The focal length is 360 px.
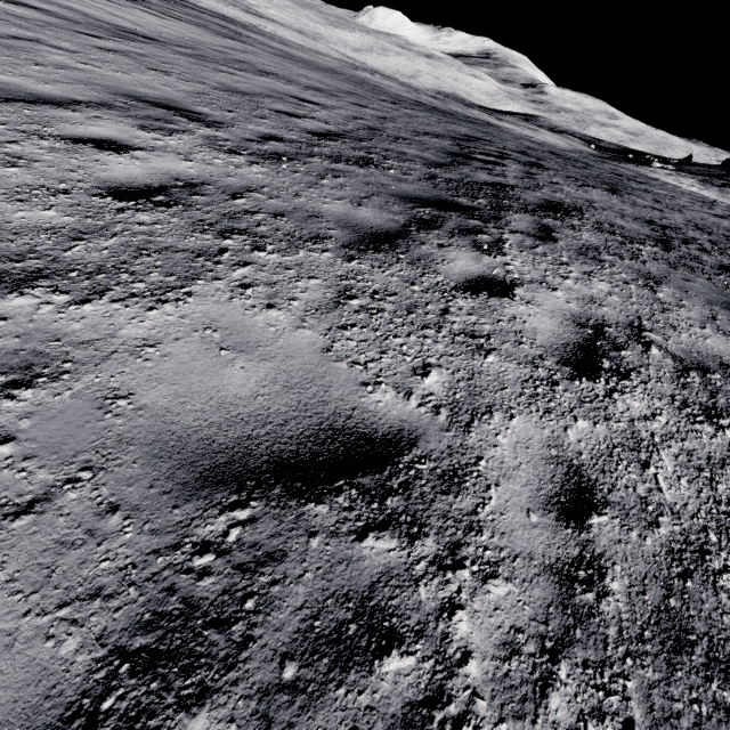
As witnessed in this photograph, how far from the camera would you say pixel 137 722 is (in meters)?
1.07

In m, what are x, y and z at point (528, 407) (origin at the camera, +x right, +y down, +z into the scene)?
(1.09, 0.28, 2.43)

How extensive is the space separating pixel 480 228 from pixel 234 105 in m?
4.85

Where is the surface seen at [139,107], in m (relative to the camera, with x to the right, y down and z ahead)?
(-2.92, -3.34, 4.74)

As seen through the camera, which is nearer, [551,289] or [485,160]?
[551,289]

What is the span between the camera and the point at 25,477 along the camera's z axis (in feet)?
4.82

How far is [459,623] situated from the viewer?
4.82ft

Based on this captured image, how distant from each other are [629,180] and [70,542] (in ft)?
57.8

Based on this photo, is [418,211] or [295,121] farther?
[295,121]

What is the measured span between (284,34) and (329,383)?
8543 centimetres

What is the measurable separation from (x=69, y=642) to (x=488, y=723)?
1420 mm

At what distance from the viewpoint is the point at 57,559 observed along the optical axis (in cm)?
130

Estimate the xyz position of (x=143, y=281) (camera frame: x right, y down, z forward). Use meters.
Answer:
(-1.48, -0.56, 2.43)

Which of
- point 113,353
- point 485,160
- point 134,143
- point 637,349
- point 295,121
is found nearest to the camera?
point 113,353

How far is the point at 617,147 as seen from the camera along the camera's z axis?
7150cm

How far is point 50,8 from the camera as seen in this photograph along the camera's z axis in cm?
768

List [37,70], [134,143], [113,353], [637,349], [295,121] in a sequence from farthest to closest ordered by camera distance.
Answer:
1. [295,121]
2. [37,70]
3. [134,143]
4. [637,349]
5. [113,353]

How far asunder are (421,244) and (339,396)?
2255mm

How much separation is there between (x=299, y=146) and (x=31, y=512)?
18.4ft

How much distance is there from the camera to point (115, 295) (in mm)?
2281

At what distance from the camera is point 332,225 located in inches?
143

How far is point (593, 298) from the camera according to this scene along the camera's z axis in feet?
12.2

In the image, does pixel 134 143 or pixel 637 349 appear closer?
pixel 637 349
